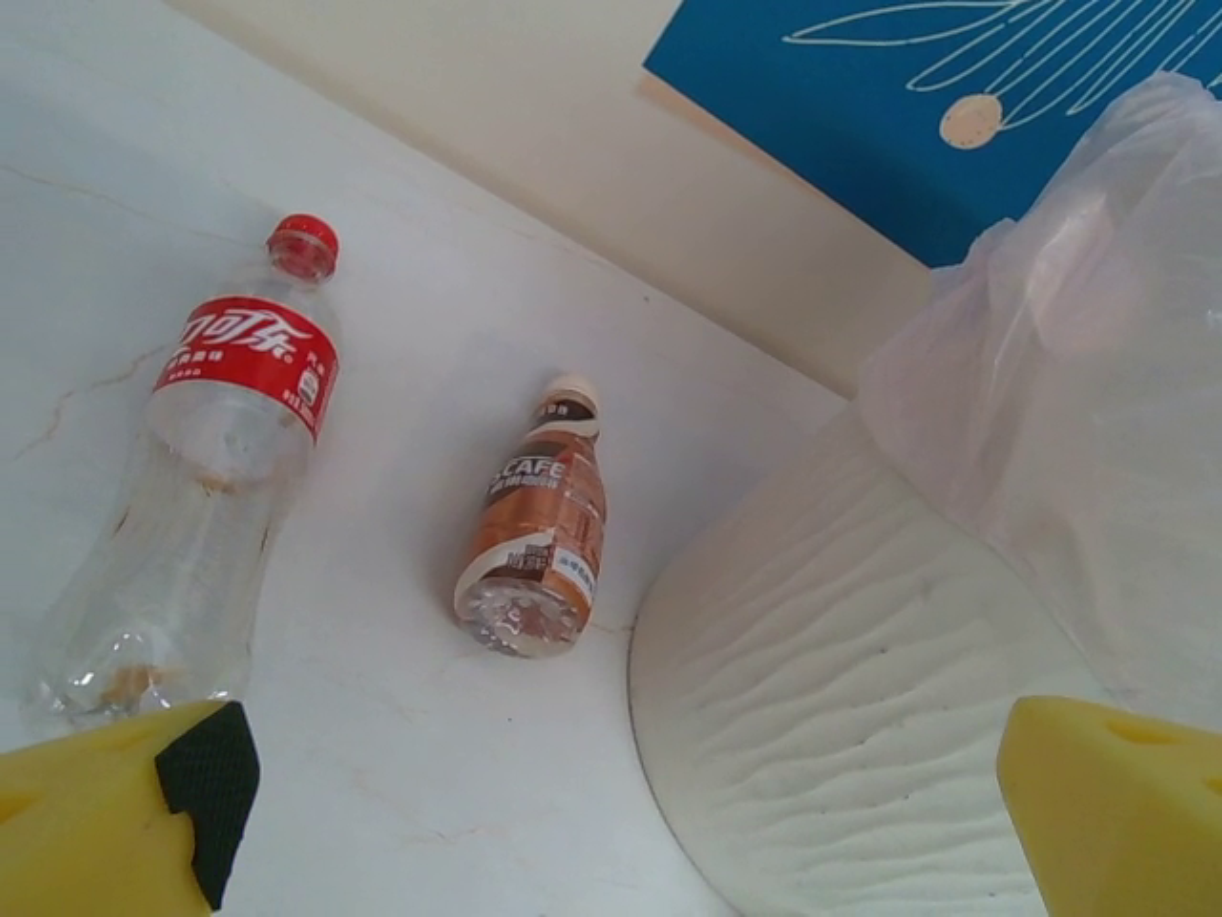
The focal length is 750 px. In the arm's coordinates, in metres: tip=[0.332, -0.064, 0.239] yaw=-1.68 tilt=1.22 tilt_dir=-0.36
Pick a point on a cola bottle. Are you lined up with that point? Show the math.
Cola bottle: at (220, 461)
Where the gripper would land, going straight down: below the image
Offset right in the image: about -0.060 m
Offset up in the image: about 0.147 m
Image right, in the arm's axes = (cos(yaw), sin(yaw)) = (cos(-1.68), sin(-1.68)) = (-0.109, -0.994)
Image up, in the arm's axes = (-sin(yaw), cos(yaw)) = (0.994, -0.109)
Move = offset right * image right + offset up * image up = -0.060 * (-0.109, -0.994) + 0.147 * (0.994, -0.109) = (0.153, 0.044) m
Target = tip + move = (0.332, -0.064) + (0.153, 0.044) = (0.485, -0.020) m
Length of the move = sqrt(0.153^2 + 0.044^2) = 0.159 m
Lined up (within 0.02 m)? 0.159 >= 0.02, so no
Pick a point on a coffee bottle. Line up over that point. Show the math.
Coffee bottle: at (539, 526)
Where the gripper would land, going straight down: below the image
Offset right in the image: about 0.064 m
Offset up in the image: about 0.149 m
Image right, in the arm's axes = (cos(yaw), sin(yaw)) = (cos(-1.68), sin(-1.68)) = (-0.109, -0.994)
Image up, in the arm's axes = (-sin(yaw), cos(yaw)) = (0.994, -0.109)
Move = offset right * image right + offset up * image up = 0.064 * (-0.109, -0.994) + 0.149 * (0.994, -0.109) = (0.141, -0.080) m
Target = tip + move = (0.332, -0.064) + (0.141, -0.080) = (0.473, -0.144) m
Length of the move = sqrt(0.141^2 + (-0.080)^2) = 0.162 m
Lined up before the move (within 0.02 m)? 0.162 >= 0.02, so no
